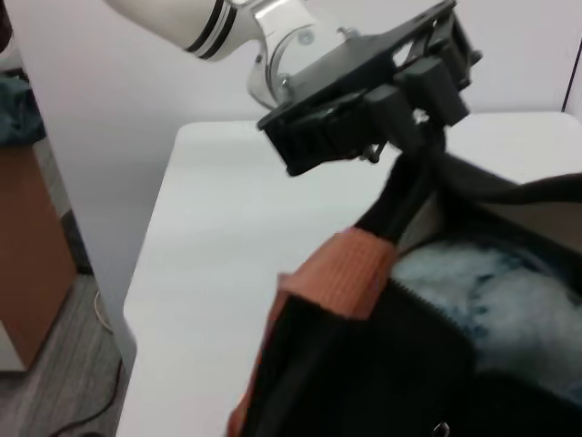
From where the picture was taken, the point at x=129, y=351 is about 1.2 m away.
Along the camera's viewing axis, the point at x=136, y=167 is 0.9 m out.
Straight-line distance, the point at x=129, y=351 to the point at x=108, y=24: 0.7 m.
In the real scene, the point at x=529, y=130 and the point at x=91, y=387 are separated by 1.2 m, point to point.
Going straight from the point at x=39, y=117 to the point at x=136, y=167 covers 0.5 m.
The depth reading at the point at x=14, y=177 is 1.3 m.
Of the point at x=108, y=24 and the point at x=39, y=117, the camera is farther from the point at x=39, y=117.
